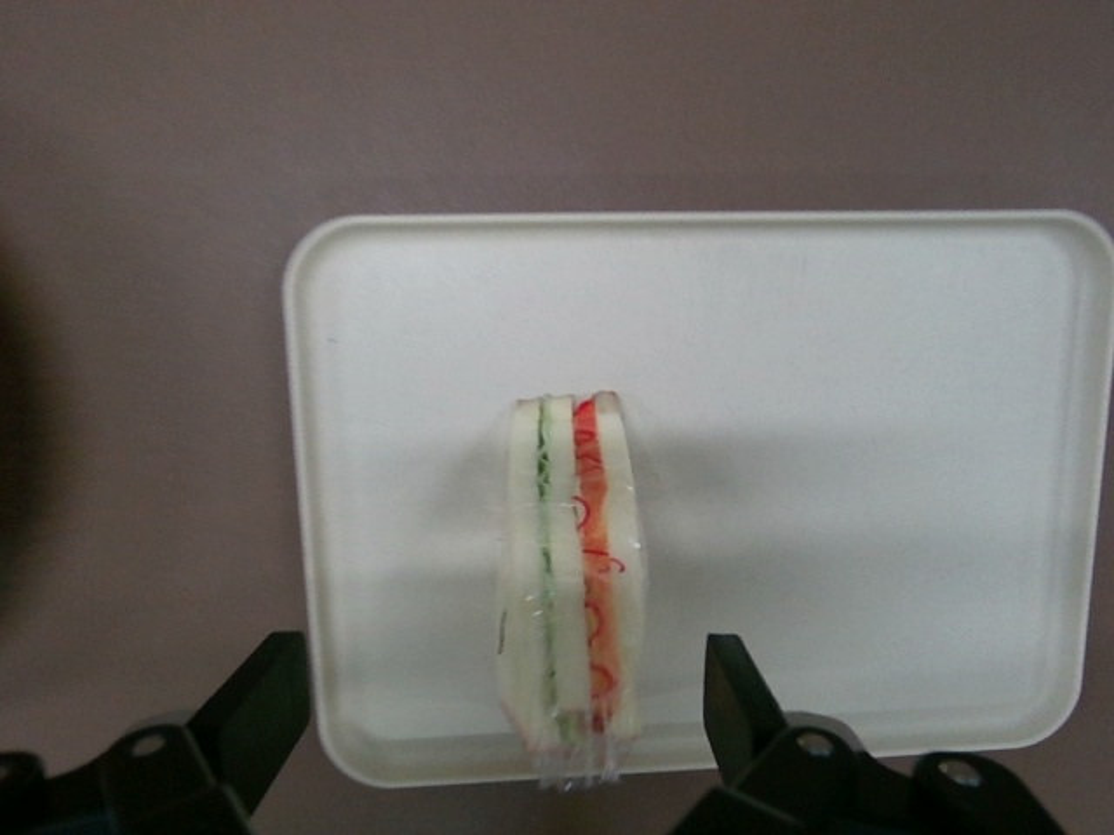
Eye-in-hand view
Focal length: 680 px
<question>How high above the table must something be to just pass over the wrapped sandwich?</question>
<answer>10.0 cm</answer>
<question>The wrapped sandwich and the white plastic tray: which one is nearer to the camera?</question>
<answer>the wrapped sandwich</answer>
